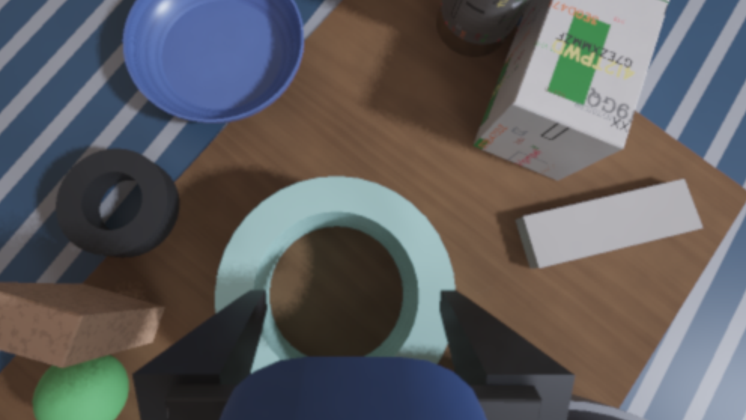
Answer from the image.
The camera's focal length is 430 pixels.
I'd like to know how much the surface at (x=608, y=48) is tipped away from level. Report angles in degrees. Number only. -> 0
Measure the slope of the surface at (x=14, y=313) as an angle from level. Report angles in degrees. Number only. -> 0
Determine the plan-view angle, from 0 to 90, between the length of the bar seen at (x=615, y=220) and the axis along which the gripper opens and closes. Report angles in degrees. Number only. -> 13
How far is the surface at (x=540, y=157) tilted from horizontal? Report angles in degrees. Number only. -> 90
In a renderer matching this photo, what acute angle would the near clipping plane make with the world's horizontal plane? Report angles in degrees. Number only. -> 11
